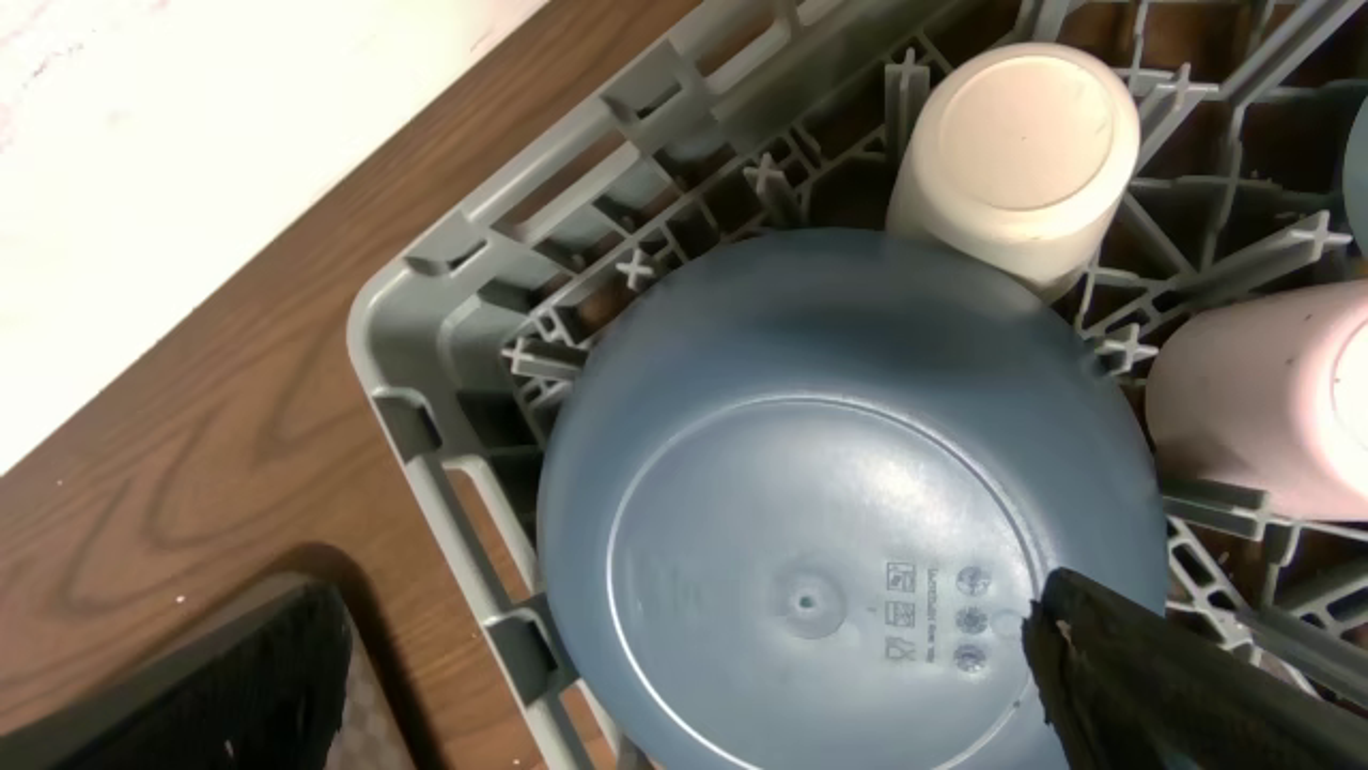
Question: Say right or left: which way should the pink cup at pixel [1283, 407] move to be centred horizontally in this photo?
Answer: left

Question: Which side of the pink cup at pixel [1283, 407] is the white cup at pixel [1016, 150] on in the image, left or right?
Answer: left

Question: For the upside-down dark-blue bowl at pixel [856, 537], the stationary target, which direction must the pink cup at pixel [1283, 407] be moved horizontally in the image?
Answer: left

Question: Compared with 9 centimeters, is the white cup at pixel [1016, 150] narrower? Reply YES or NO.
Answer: YES

